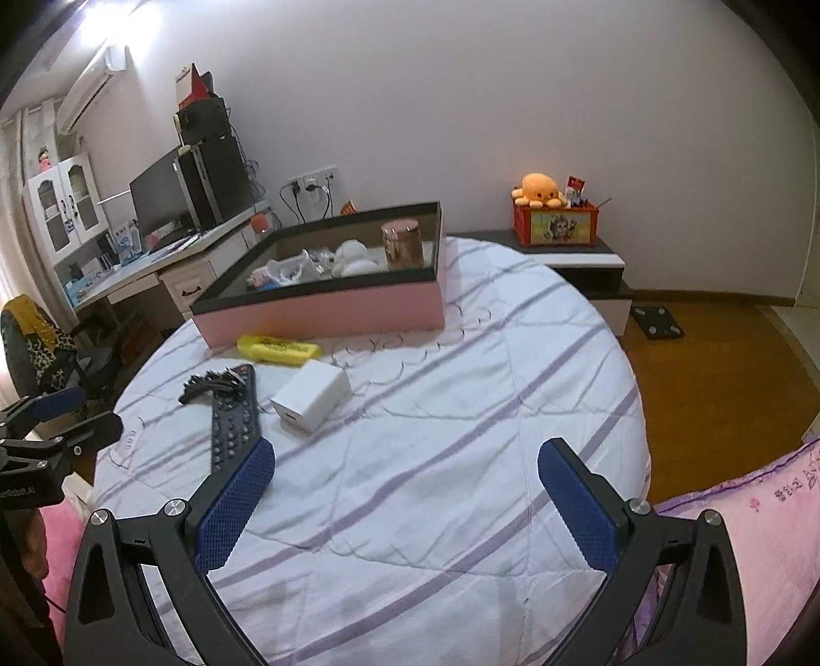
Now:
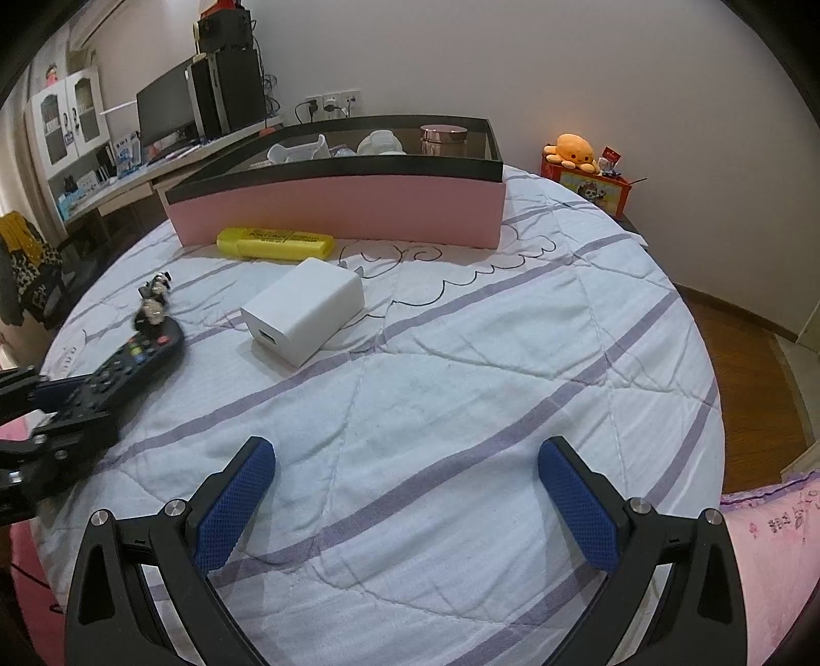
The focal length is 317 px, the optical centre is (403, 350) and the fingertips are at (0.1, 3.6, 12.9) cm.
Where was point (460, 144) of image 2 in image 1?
[415, 235]
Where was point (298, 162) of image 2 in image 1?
[288, 287]
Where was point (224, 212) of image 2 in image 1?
[239, 322]
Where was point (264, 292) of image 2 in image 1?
[284, 388]
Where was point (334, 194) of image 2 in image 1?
[319, 307]
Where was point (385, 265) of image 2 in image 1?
[363, 356]
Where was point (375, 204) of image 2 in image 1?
[350, 311]
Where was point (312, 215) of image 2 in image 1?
[304, 322]
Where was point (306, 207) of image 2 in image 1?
[300, 318]
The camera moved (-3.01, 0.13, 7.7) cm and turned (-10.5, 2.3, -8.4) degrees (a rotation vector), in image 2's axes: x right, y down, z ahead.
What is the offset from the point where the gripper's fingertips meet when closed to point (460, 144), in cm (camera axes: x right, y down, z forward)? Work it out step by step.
Match in image 1: (415, 235)
Lens distortion: too large to triangulate
Depth ≈ 24.3 cm
Right of the camera ≈ 5.3 cm
Down from the camera ≈ -19.0 cm
From the fingertips = (right, down, depth) - fingertips = (5.3, -19.0, 24.3) - (0.1, 3.6, 12.9) = (5.2, -22.6, 11.4) cm
Between the fingers? no
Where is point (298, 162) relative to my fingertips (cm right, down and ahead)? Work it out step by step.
Match in image 1: (288, 287)
Lens distortion: too large to triangulate
Depth ≈ 17.0 cm
Right of the camera ≈ -6.8 cm
Down from the camera ≈ -12.2 cm
From the fingertips = (right, down, depth) - fingertips = (-6.8, -12.2, 17.0) - (0.1, 3.6, 12.9) = (-6.9, -15.8, 4.1) cm
Between the fingers? no
